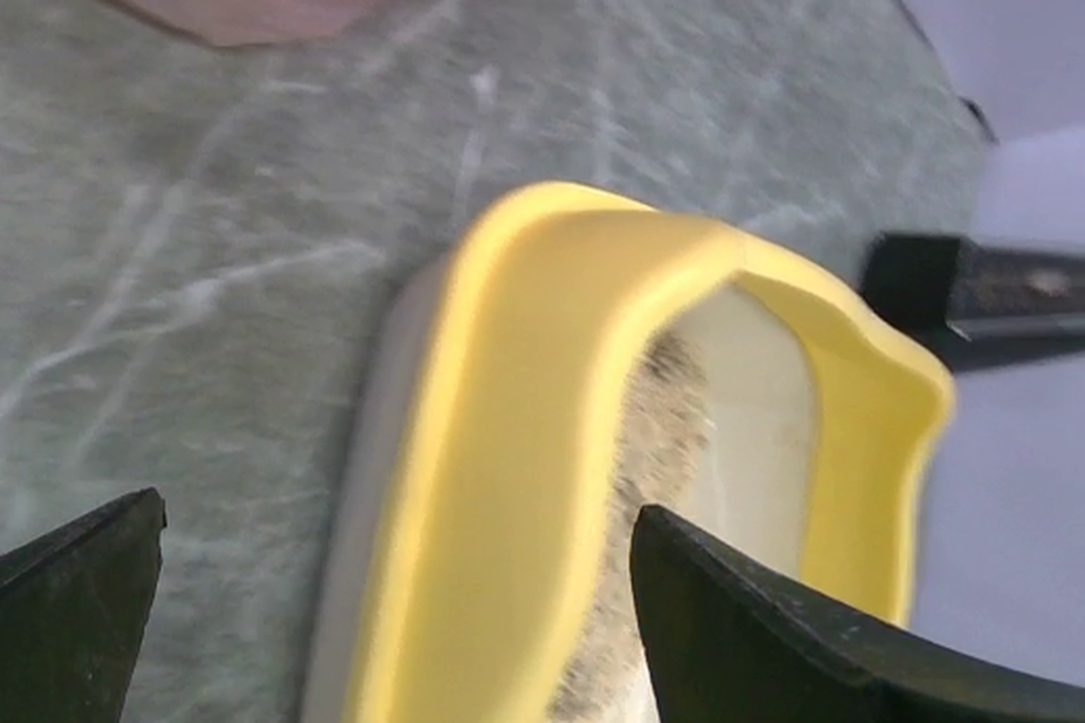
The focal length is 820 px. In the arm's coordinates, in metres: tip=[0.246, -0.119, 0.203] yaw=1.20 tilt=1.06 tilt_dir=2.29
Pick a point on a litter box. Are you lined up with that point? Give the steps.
Litter box: at (469, 527)
Going straight down, the gripper lands at: (81, 466)
Offset right in the image ~ 0.096 m
Offset up in the image ~ -0.018 m
Image right, in the arm's axes = (cos(yaw), sin(yaw)) = (cos(1.20), sin(1.20)) = (0.362, 0.932)
Image up, in the arm's axes = (-sin(yaw), cos(yaw)) = (-0.932, 0.362)
Move = offset right * image right + offset up * image up = 0.096 * (0.362, 0.932) + (-0.018) * (-0.932, 0.362) = (0.052, 0.083) m
New position = tip + move = (0.246, -0.119) + (0.052, 0.083) = (0.298, -0.036) m
Length of the move = sqrt(0.052**2 + 0.083**2) = 0.098 m
Lined up (within 0.02 m)? 0.098 >= 0.02, so no
